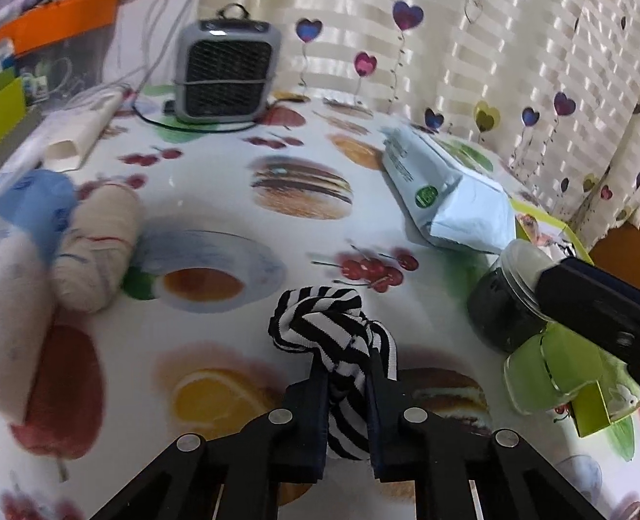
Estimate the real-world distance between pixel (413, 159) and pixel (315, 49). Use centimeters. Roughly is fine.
Estimated: 33 cm.
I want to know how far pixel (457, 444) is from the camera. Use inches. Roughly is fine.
2 in or so.
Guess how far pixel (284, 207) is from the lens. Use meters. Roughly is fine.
Depth: 0.24 m.
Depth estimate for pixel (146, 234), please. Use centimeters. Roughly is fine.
It's 19 cm away.
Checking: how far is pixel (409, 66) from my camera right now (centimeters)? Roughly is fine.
49 cm.
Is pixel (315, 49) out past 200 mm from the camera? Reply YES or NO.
YES
